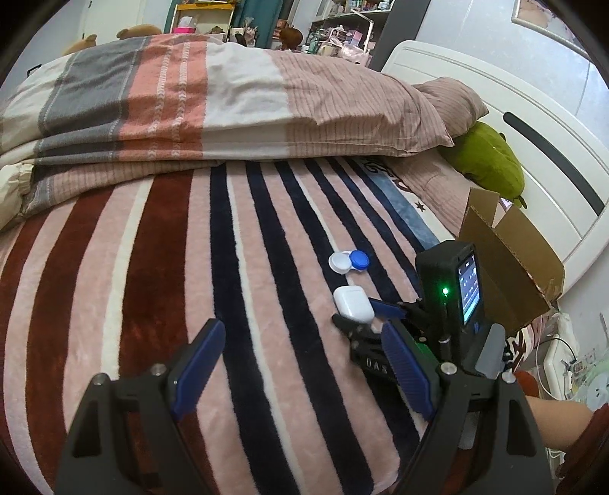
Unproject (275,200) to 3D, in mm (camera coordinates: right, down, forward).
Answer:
(-46, -95, 382)

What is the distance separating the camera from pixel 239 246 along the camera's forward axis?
291mm

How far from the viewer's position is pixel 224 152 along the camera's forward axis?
37.6 centimetres

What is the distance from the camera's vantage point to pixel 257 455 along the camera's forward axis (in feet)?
0.46

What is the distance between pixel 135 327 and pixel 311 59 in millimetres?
663

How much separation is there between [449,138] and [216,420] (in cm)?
68.7

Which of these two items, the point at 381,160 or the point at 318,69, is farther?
the point at 381,160

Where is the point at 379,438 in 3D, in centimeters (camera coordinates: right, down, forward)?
(7.7, 18.1, 17.3)

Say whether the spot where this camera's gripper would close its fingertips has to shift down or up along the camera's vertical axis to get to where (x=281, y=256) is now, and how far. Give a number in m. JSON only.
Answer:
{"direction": "up", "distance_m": 0.036}

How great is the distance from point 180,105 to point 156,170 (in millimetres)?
126

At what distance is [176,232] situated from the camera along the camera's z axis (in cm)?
27.7

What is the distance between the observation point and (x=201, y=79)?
311mm

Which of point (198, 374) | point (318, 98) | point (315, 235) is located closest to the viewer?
point (198, 374)

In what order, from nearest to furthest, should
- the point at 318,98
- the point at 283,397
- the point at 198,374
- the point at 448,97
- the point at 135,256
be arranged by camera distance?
the point at 198,374, the point at 283,397, the point at 135,256, the point at 318,98, the point at 448,97

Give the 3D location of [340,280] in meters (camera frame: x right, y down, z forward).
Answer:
(0.049, 0.031, 0.301)

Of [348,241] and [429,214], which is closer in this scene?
[348,241]

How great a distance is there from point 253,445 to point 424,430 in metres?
0.19

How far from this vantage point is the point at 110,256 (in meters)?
0.22

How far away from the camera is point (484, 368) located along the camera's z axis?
0.381 ft

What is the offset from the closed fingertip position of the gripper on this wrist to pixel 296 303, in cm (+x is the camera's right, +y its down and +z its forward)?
(-0.8, 1.7, 12.9)

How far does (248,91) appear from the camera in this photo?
1.150ft

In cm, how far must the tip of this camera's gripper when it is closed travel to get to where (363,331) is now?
10.8

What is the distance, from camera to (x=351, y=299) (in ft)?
0.86

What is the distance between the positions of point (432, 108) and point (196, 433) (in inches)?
29.13

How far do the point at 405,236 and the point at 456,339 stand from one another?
0.32 metres

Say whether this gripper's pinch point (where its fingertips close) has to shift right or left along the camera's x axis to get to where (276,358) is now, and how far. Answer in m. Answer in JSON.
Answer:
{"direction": "left", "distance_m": 0.026}

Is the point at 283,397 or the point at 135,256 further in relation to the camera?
the point at 135,256
